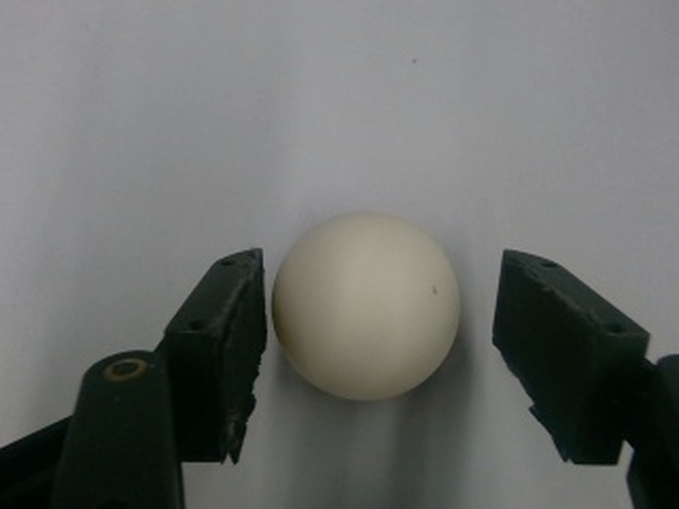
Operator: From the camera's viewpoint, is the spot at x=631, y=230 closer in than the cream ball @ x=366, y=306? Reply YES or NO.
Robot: NO
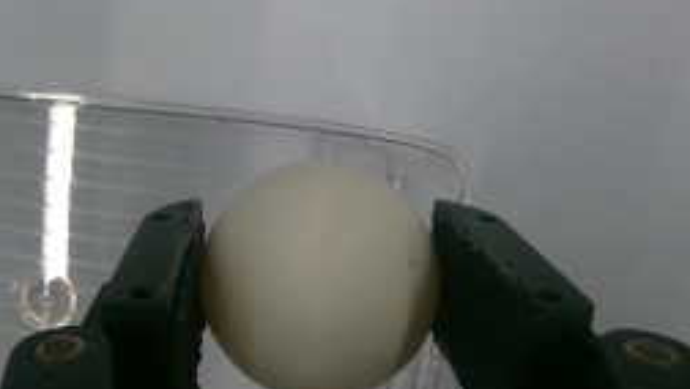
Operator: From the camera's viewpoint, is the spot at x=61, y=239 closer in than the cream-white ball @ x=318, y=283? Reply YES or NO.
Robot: NO
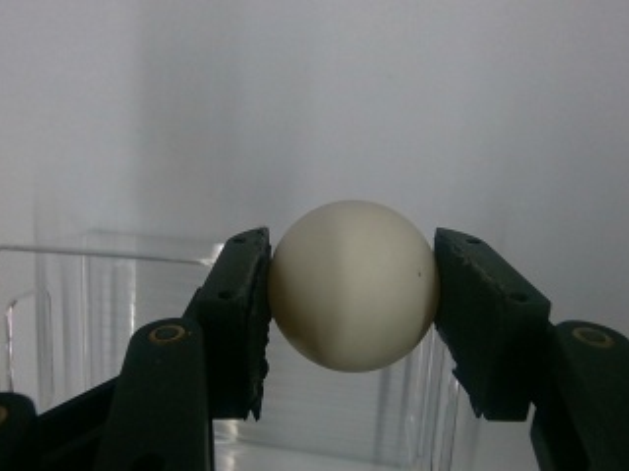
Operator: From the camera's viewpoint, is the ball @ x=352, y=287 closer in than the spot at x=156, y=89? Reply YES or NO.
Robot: YES
